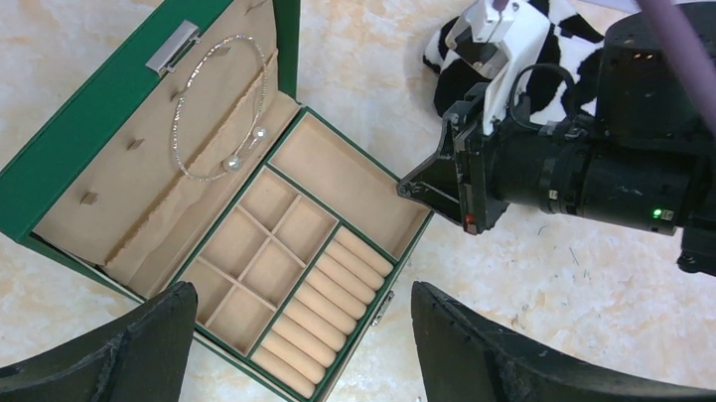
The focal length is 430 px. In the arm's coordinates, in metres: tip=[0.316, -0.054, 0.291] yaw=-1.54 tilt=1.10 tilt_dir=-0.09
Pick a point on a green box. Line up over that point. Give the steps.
Green box: at (39, 177)
Where the gripper would land: (239, 315)
Gap right in the picture ~ -0.106 m
Gap up in the picture ~ 0.052 m
Picture right, in the arm's axes = (cos(yaw), sin(yaw)) = (cos(-1.54), sin(-1.54)) = (0.031, -1.000)
Picture up, in the arm's axes = (-sin(yaw), cos(yaw)) = (1.000, 0.031)
Move = gap right * picture right + gap up * picture up = -0.106 * (0.031, -1.000) + 0.052 * (1.000, 0.031) = (0.049, 0.108) m
Target = tip + move = (0.316, -0.054) + (0.049, 0.108) = (0.365, 0.054) m
Distance to move = sqrt(0.049**2 + 0.108**2) = 0.119 m
Lined up before the move (within 0.02 m)? 0.119 >= 0.02, so no
